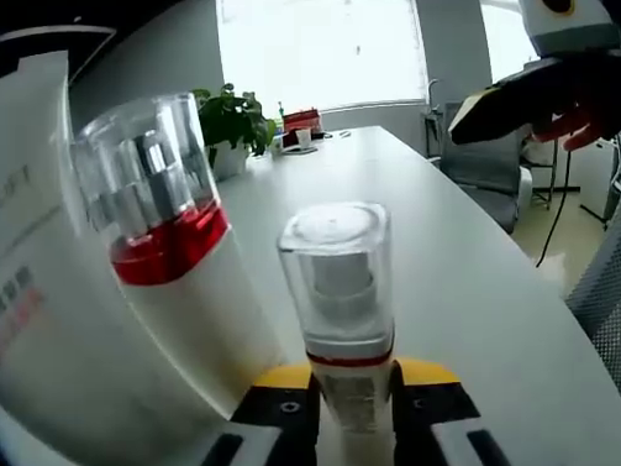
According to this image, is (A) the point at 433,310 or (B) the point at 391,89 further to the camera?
(B) the point at 391,89

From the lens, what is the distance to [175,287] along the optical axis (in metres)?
0.07

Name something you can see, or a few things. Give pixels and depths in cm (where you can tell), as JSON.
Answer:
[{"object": "potted plant", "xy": [235, 126], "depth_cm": 73.5}, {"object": "small clear-capped bottle", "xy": [341, 304]}, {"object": "taller red-banded bottle", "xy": [183, 281], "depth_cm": 6.6}, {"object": "red box", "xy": [303, 120], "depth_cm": 143.8}]

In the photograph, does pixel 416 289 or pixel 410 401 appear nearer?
pixel 410 401

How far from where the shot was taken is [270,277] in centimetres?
27.2

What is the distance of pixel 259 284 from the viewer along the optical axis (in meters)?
0.27

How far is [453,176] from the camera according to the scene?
132.5 cm

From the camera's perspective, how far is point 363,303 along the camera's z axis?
0.06 metres

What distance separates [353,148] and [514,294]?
2.621 ft

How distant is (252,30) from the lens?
1826 millimetres

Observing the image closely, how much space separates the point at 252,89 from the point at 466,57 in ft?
6.41

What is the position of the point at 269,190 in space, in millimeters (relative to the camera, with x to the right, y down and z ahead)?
(-93, -94, 577)

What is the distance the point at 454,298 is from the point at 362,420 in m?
0.14

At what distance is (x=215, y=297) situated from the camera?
2.93 inches

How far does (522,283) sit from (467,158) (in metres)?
1.34

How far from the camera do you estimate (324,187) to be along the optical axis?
51.9cm

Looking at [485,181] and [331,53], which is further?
[331,53]

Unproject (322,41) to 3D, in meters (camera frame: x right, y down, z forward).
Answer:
(0.040, -1.675, 1.835)
